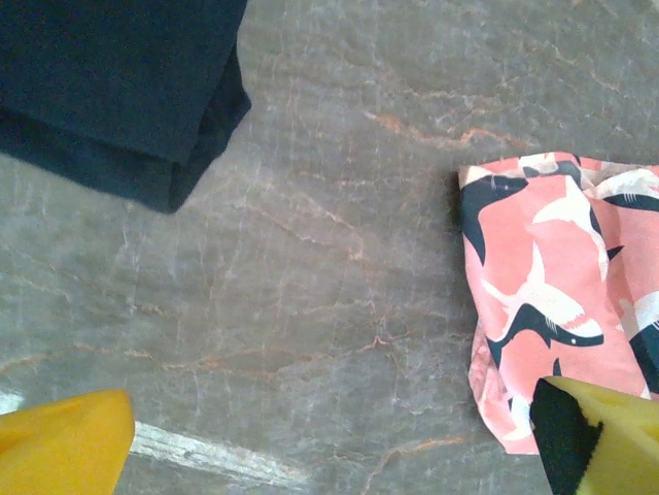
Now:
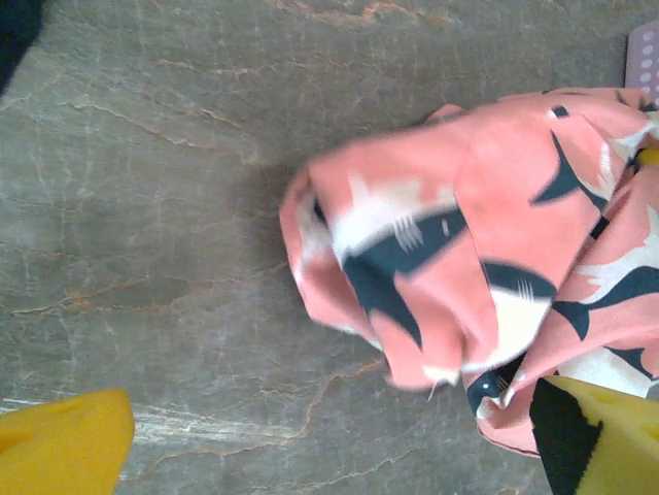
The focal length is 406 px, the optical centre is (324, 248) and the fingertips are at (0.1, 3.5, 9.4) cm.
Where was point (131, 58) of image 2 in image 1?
[281, 170]
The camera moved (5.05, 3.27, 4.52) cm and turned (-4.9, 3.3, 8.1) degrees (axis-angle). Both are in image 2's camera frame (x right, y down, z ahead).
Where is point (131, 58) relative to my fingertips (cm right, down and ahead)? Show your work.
In image 1: (281, 170)
Lens distortion: small
Without the rotation = (281, 170) rotated by (4.9, -3.3, -8.1) degrees = (243, 141)
Shift in x = 243 - 131 = 112 px
Pixels from centre = 243 - 324 = -81 px
Depth = (focal length * move right - pixels from centre * move ahead) / shift = (406 * 5.05 - (-81) * 4.52) / 112 = (2050.3 - (-366.12)) / 112 = 2416.42 / 112 = 21.6 cm
Right of the camera: about -10.4 cm
Down from the camera: about -10.2 cm
Offset = (right, down, depth) - fingertips = (-10.4, -10.2, 21.6) - (0.1, 3.5, 9.4) = (-10.5, -13.7, 12.2) cm
Between the fingers? no
